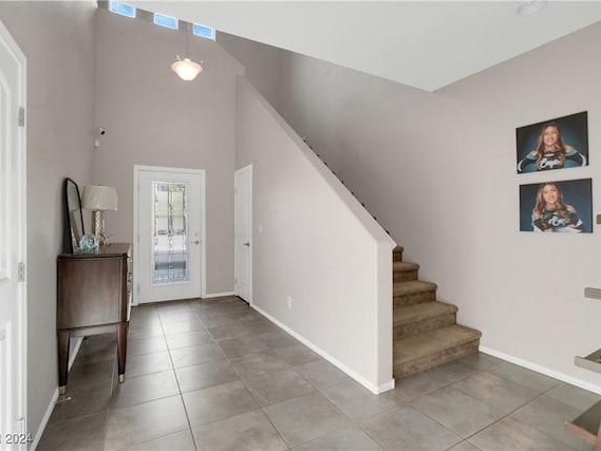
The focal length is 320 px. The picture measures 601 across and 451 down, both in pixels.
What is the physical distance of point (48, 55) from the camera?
2225mm

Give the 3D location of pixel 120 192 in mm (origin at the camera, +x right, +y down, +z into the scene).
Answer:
(-2691, -493, 4960)

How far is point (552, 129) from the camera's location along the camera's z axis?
2.57m

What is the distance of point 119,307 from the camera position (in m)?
2.65

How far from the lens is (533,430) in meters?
1.99

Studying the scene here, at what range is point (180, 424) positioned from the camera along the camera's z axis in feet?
6.98

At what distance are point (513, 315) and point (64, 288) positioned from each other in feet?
12.2

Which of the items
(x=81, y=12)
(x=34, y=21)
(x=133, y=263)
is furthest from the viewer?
(x=133, y=263)

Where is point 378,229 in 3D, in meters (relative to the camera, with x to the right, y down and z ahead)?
(0.63, 0.03, 2.58)

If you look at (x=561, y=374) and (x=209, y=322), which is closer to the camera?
(x=561, y=374)

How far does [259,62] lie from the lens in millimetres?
6470

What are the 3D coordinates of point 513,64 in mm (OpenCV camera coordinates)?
(1906, -1433, 2833)

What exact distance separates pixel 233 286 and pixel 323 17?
4.53 m

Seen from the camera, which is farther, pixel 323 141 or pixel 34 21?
pixel 323 141

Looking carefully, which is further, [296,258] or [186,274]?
[186,274]

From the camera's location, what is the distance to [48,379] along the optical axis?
2.23 metres

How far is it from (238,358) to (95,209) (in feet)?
6.41

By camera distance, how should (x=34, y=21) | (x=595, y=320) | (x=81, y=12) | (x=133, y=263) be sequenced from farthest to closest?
(x=133, y=263)
(x=81, y=12)
(x=595, y=320)
(x=34, y=21)

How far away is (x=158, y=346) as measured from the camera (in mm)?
3418

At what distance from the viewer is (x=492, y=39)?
7.76ft

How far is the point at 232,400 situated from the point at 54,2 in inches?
122

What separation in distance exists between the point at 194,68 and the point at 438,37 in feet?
9.32

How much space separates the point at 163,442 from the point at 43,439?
28.3 inches
